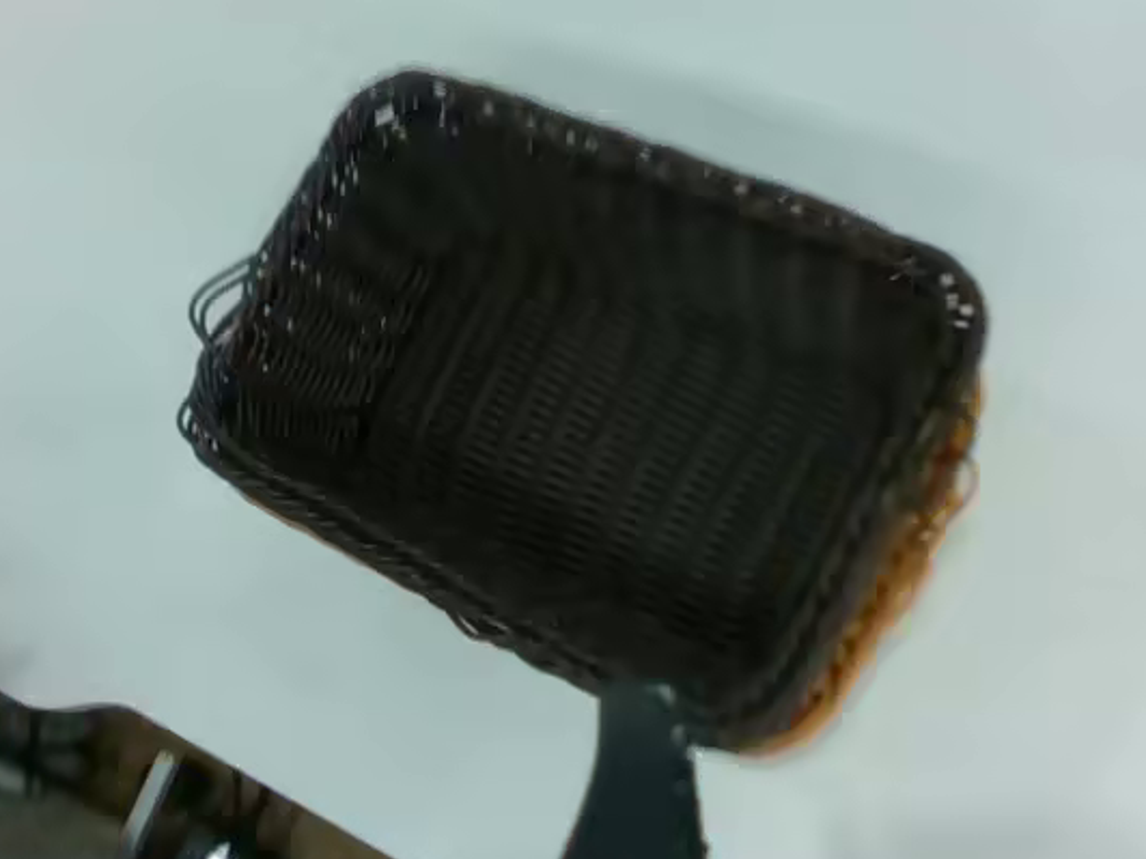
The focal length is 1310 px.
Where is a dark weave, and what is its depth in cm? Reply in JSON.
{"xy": [610, 390], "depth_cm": 64.0}
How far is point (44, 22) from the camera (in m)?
0.80
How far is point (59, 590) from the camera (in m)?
0.70
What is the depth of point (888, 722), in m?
0.57
